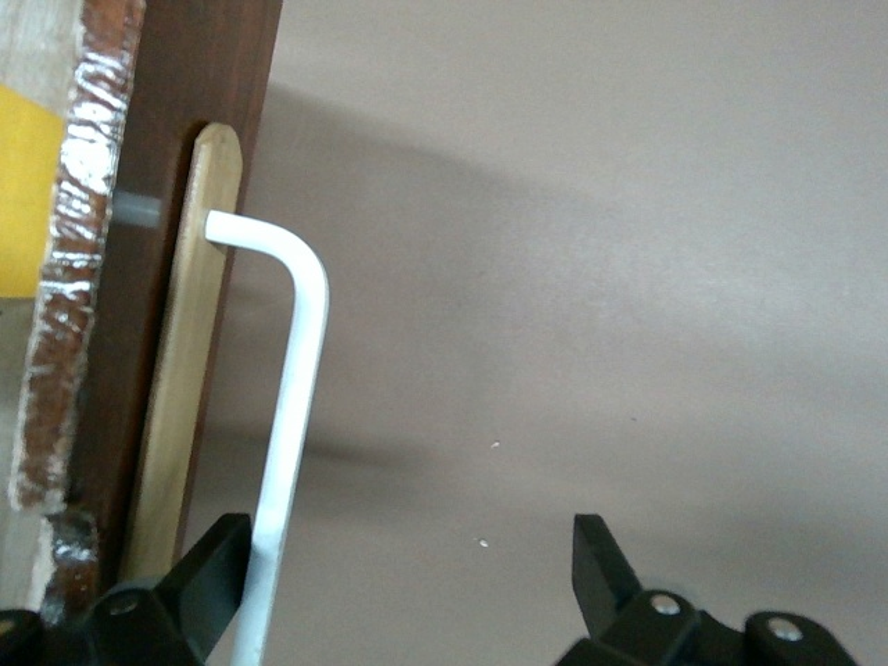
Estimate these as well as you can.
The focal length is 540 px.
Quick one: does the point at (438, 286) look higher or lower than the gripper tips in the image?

The point at (438, 286) is higher in the image.

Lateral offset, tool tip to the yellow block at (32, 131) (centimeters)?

Maybe 11.0 cm left.

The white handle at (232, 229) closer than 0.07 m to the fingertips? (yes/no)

No

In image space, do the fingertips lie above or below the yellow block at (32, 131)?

In the picture, the fingertips are below the yellow block at (32, 131).

